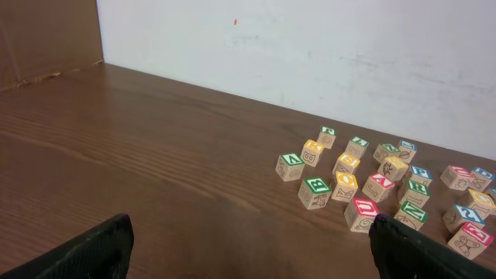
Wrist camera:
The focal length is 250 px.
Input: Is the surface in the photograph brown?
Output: Yes, it is.
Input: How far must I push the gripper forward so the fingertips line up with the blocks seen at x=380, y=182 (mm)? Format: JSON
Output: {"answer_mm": 233}
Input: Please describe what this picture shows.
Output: A number of small wooden blocks with coloured faces stand on the right side of a brown wooden surface, with a white wall behind them and two dark gripper fingers at the lower edges.
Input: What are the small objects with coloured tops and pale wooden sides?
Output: Wooden toy blocks
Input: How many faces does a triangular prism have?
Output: Five faces
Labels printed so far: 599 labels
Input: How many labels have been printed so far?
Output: 599 labels
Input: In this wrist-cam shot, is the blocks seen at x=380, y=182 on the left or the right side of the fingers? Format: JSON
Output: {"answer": "right"}
